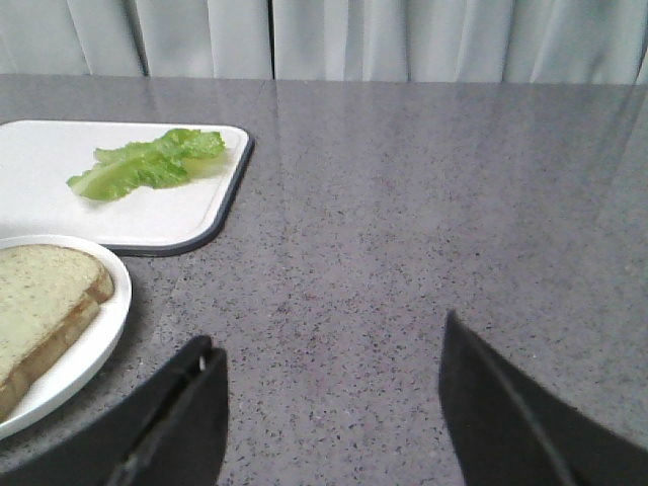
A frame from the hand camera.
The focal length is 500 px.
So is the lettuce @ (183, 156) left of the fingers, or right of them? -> Left.
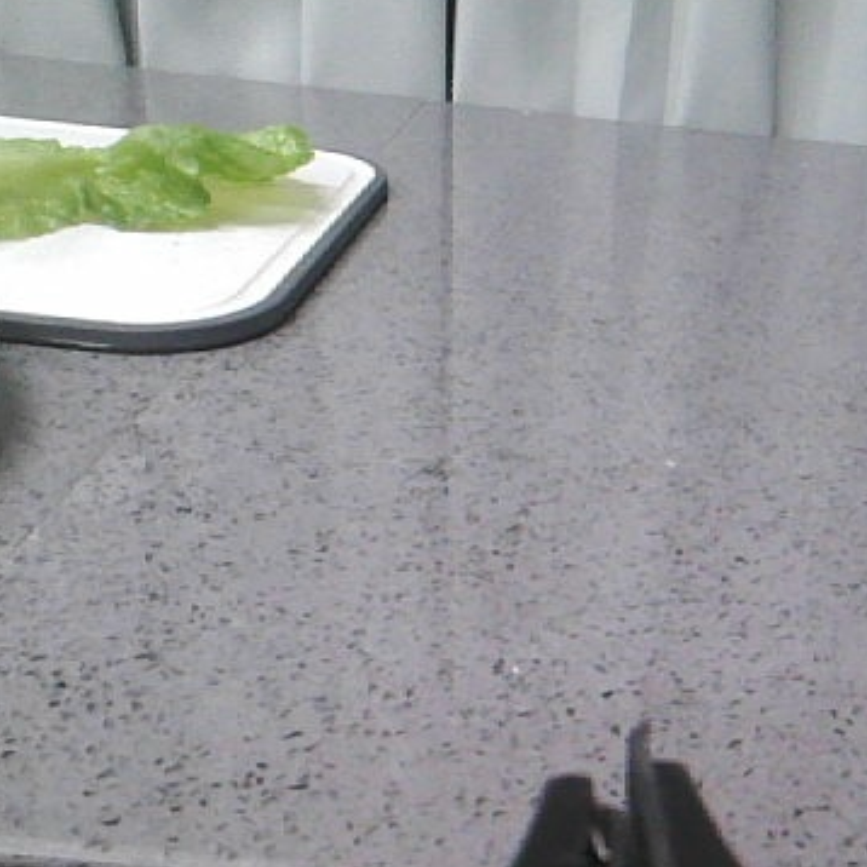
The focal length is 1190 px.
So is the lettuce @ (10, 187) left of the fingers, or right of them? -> Left.
